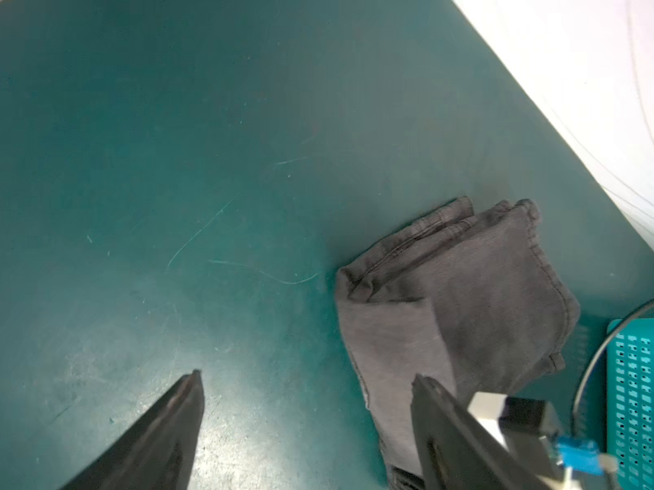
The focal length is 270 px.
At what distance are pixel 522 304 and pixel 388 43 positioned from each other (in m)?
0.34

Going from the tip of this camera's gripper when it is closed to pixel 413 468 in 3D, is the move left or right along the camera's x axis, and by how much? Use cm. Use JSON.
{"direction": "right", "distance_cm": 8.4}

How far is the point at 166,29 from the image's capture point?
0.806 feet

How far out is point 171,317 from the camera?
232 mm

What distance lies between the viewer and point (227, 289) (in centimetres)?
24.9

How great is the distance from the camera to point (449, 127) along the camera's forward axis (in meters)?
0.34

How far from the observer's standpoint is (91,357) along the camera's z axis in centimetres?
21.1

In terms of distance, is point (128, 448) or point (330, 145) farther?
point (330, 145)

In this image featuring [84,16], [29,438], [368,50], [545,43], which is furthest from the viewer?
[545,43]

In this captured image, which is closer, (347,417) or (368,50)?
(347,417)

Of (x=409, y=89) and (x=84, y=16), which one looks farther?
(x=409, y=89)

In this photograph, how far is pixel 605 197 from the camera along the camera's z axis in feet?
1.42

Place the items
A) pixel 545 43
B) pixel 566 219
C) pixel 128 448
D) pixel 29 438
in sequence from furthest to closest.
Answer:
pixel 566 219 > pixel 545 43 > pixel 29 438 > pixel 128 448

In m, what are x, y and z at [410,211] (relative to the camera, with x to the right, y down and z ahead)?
(0.093, -0.036, 0.318)

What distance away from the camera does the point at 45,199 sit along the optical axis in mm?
207

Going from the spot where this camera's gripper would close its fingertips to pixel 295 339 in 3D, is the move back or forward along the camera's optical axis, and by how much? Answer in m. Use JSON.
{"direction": "forward", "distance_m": 0.170}

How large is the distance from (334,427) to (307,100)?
31.2cm

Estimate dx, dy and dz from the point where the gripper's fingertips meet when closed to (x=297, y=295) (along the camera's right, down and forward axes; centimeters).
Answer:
(-2.4, -0.3, 17.3)

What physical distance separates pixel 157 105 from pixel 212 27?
0.306 feet

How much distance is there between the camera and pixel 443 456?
0.08 m

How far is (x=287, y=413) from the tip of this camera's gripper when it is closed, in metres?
0.19

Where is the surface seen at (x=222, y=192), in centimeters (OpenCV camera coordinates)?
(-10.0, -4.7, 25.2)

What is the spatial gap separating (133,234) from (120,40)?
167 millimetres

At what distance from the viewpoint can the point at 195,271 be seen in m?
0.24

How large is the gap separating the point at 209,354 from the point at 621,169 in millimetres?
587

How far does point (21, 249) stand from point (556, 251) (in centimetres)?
58.0

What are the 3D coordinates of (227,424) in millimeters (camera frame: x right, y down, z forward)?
(-90, 149, 241)
